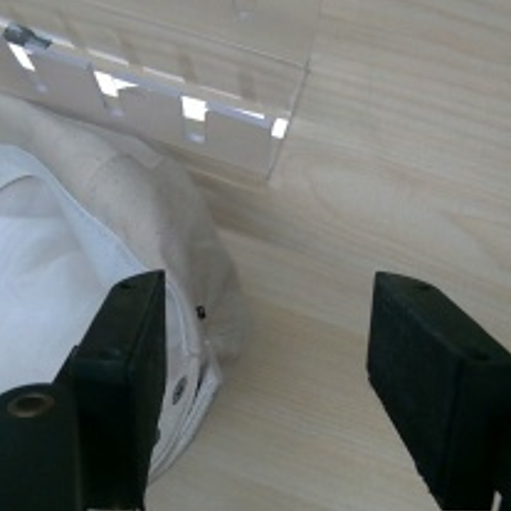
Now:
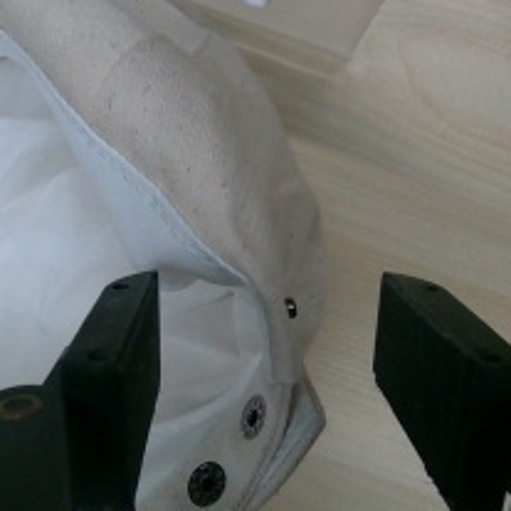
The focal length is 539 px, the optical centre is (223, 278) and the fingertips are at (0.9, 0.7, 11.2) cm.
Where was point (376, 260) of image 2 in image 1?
[296, 321]
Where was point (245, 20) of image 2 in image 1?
[194, 153]
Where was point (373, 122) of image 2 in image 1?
[288, 220]
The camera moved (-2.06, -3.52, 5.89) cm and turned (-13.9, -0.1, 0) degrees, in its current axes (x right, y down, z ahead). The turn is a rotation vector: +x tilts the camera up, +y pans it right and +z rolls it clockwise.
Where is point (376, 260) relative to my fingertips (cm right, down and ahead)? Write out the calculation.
Match in image 1: (296, 321)
Lens distortion: small
Corrected for the turn = (296, 321) rotated by (13.9, 0.1, 0) degrees = (298, 189)
Disparity in x = 298 - 376 = -78 px
Pixels from centre = 298 - 223 = 75 px
Depth = (focal length × move right - pixels from centre × move ahead) / disparity = (539 × (-2.06) - 75 × 5.89) / (-78) = (-1110.34 - 441.75) / (-78) = -1552.09 / (-78) = 19.9 cm
Right of the camera = (x - centre x) × depth / focal length = (376 - 223) × 19.9 / 539 = 5.6 cm
Down from the camera = (y - centre y) × depth / focal length = (260 - 278) × 19.9 / 539 = -0.7 cm
Offset = (right, down, depth) - fingertips = (5.6, -0.7, 19.9) - (0.9, 0.7, 11.2) = (4.7, -1.4, 8.7) cm
Is that point where the fingertips would close? no
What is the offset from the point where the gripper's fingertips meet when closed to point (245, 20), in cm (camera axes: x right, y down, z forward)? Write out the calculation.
Match in image 1: (194, 153)
Lens distortion: small
Corrected for the turn = (194, 153) rotated by (13.9, 0.1, 0) degrees = (192, 4)
Disparity in x = 192 - 245 = -53 px
Pixels from centre = 192 - 223 = -31 px
Depth = (focal length × move right - pixels from centre × move ahead) / disparity = (539 × (-2.06) - (-31) × 5.89) / (-53) = (-1110.34 - (-182.59)) / (-53) = -927.75 / (-53) = 17.5 cm
Right of the camera = (x - centre x) × depth / focal length = (245 - 223) × 17.5 / 539 = 0.7 cm
Down from the camera = (y - centre y) × depth / focal length = (20 - 278) × 17.5 / 539 = -8.4 cm
Offset = (right, down, depth) - fingertips = (0.7, -8.4, 17.5) - (0.9, 0.7, 11.2) = (-0.2, -9.1, 6.3) cm
Is that point where the fingertips would close? no
